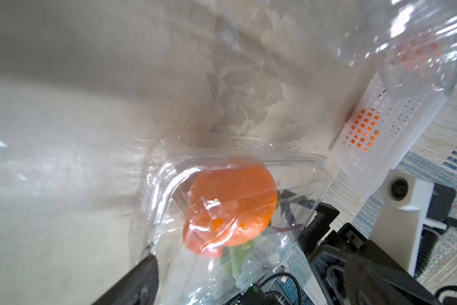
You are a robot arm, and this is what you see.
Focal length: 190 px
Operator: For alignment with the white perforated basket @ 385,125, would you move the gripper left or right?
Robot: Hmm, right.
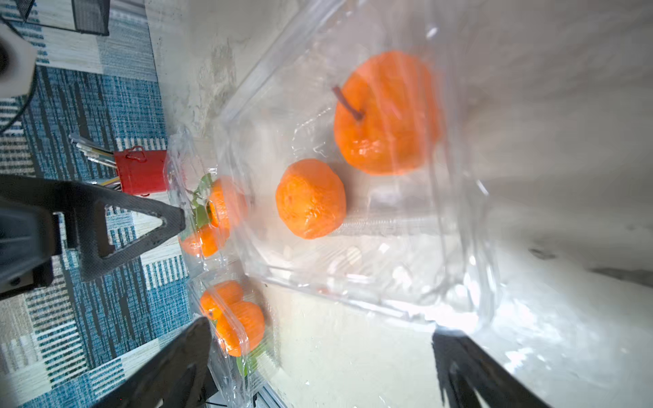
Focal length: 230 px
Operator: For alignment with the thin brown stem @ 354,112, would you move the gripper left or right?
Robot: Hmm, right.
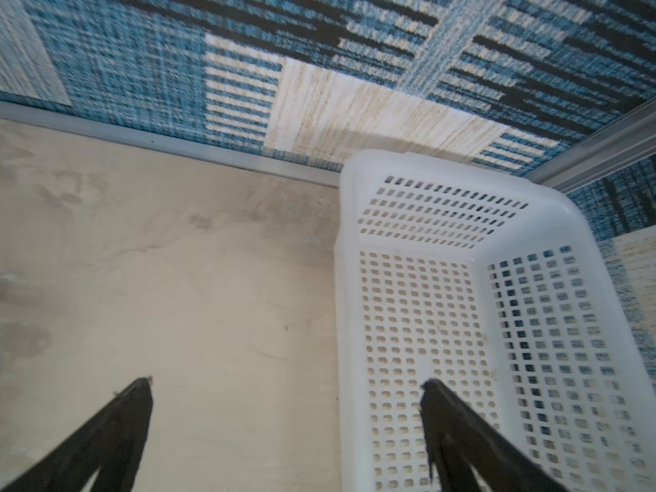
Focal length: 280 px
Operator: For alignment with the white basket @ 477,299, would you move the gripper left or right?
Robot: Hmm, right.
